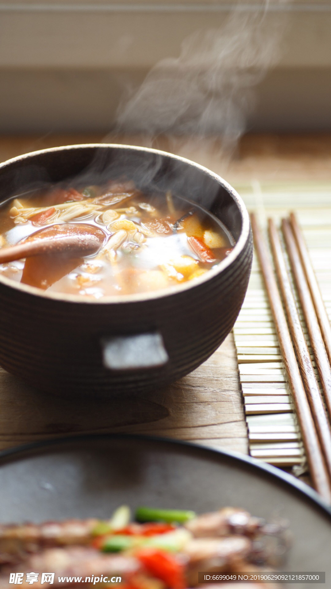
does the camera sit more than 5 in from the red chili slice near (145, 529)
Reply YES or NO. YES
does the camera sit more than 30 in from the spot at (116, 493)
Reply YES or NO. NO
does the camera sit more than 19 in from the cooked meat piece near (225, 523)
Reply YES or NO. NO
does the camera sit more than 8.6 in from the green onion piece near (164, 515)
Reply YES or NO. YES
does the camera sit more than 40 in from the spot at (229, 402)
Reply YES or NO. NO
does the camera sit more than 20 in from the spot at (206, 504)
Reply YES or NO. NO
